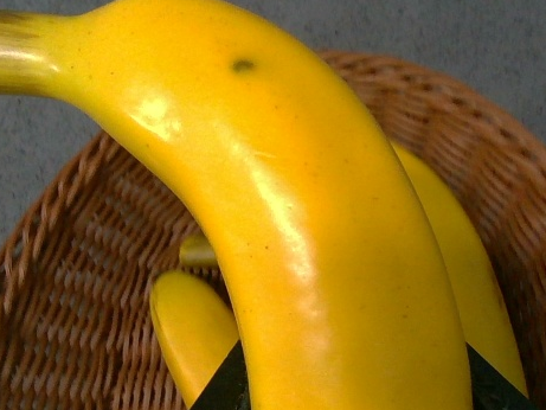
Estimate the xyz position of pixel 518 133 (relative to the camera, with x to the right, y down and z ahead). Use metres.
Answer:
(0.105, -0.031, 0.200)

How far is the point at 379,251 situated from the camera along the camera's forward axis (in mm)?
67

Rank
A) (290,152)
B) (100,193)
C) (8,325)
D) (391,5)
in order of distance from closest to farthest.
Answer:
(290,152) < (8,325) < (100,193) < (391,5)

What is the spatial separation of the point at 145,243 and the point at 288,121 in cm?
17.7

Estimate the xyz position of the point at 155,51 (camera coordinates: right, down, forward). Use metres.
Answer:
(-0.019, -0.025, 0.079)

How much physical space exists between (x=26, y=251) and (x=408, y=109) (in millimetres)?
180

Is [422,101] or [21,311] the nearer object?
[21,311]

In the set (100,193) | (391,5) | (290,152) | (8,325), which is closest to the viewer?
(290,152)

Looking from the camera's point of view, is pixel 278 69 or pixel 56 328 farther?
pixel 56 328

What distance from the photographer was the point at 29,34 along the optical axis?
3.74 inches

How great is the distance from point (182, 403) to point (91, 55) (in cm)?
16.9

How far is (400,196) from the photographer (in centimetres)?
7.2

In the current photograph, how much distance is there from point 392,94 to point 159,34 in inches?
6.49

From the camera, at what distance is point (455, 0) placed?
0.321 m

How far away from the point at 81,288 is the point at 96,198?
1.63 inches

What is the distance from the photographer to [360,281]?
0.066 m

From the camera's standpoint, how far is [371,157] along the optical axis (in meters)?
0.072

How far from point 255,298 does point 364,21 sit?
0.294 m

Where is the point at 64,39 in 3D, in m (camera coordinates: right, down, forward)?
(-0.039, -0.031, 0.091)

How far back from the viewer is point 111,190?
0.221 m

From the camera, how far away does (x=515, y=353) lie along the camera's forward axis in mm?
161

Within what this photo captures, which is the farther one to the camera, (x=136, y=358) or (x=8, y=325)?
(x=136, y=358)

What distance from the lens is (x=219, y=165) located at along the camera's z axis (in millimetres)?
73
